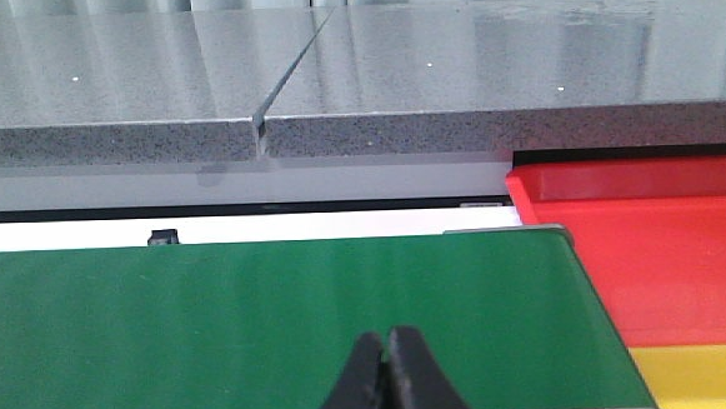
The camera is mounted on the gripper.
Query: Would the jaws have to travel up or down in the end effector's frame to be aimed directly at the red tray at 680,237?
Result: Down
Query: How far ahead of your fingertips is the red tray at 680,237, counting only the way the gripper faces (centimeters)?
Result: Approx. 36.3 cm
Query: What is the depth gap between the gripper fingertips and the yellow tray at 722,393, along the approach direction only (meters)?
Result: Approx. 0.185 m
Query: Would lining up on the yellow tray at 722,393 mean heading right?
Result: Yes
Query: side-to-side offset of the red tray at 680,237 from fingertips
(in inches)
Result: Right 9.2 in
